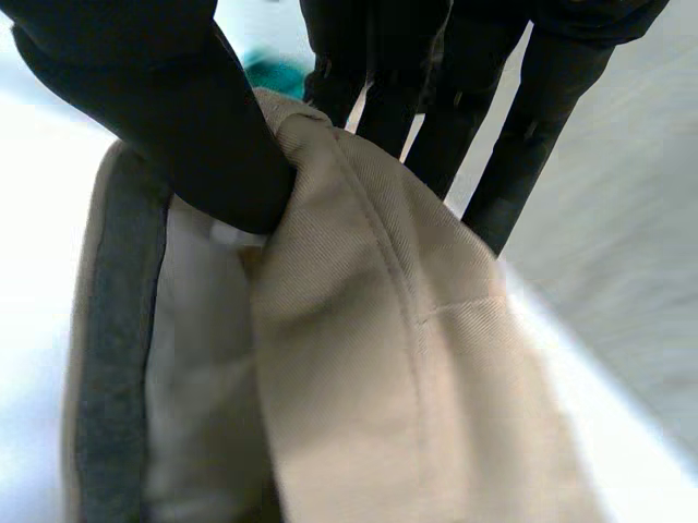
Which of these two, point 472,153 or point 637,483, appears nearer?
point 637,483

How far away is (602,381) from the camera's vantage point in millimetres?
661

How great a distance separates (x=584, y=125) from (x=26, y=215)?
76.5 centimetres

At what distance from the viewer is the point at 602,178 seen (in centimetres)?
67.7

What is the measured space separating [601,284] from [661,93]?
299 mm

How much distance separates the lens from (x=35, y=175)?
1.289ft

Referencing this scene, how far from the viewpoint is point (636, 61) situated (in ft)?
2.15

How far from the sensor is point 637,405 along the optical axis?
2.072 ft

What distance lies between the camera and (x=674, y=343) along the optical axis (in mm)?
609

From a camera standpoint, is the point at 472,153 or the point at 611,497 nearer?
the point at 611,497

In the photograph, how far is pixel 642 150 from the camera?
645mm

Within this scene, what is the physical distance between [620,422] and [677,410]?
0.09 m

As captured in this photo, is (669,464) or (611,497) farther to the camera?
(669,464)

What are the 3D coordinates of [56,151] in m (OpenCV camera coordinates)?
(-0.281, -0.103, 0.413)

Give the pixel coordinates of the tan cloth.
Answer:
[383,360]

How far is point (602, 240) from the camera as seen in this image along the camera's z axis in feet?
2.21

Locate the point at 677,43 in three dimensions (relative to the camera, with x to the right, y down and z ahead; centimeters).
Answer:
(48.9, -31.6, 62.6)

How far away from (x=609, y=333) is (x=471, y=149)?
39.6 centimetres
